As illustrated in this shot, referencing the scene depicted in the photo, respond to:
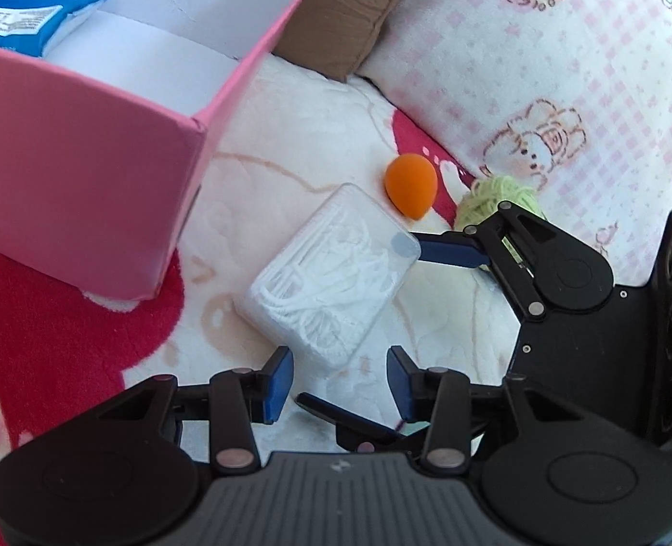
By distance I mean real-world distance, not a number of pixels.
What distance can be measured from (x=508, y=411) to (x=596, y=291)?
95 mm

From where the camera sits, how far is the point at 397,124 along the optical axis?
1.031ft

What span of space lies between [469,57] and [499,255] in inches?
8.49

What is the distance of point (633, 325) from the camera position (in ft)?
0.369

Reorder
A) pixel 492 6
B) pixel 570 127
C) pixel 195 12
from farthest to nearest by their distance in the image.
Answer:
pixel 570 127 → pixel 492 6 → pixel 195 12

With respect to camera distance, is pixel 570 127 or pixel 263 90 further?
pixel 570 127

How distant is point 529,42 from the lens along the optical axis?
24.4 centimetres

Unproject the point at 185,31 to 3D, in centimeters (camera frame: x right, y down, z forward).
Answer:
(-11.2, -17.9, 20.5)

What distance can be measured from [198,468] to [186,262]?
120 mm

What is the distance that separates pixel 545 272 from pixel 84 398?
20.7 cm

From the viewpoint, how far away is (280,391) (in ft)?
0.382

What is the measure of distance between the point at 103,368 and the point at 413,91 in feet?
1.071

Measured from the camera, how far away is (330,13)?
232 mm

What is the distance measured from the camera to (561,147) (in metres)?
0.325

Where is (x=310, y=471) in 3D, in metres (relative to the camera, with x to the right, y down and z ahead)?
(-0.005, 0.036, 0.058)

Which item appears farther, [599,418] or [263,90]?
[263,90]

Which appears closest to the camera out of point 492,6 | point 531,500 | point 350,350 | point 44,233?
point 531,500

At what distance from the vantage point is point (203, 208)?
17.6cm

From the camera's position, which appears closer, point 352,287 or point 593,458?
point 593,458

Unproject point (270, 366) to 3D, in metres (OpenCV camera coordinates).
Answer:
(-0.022, 0.032, 0.120)

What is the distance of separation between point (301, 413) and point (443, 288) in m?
0.143

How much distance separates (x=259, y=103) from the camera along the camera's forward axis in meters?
0.229

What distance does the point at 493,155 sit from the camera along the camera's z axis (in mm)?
344
